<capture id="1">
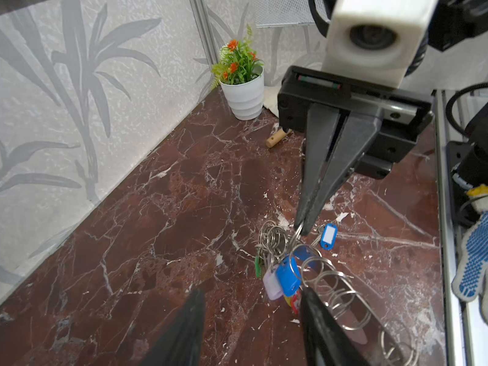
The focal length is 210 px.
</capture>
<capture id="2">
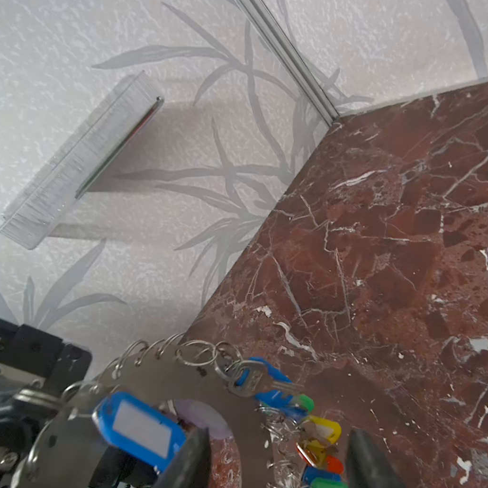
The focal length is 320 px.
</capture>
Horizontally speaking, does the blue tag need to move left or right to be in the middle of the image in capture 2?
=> right
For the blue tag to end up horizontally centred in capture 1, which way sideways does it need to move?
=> left
